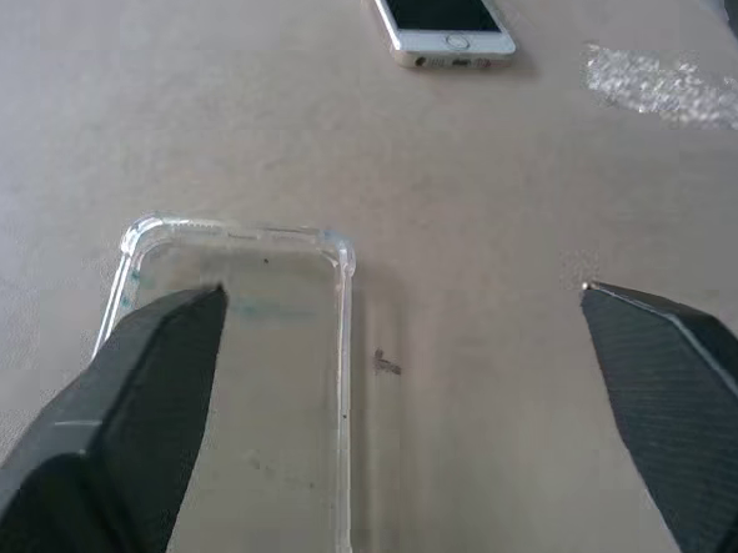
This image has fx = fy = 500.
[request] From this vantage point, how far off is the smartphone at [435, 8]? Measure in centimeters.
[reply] around 22.2cm
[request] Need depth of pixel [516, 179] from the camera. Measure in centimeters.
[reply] around 17.7cm
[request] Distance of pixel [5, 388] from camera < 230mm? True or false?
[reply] true
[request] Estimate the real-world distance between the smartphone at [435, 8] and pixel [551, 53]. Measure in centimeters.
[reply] around 5.8cm
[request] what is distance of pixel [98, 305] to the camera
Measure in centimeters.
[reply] around 12.6cm
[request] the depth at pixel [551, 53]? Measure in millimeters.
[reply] around 227mm
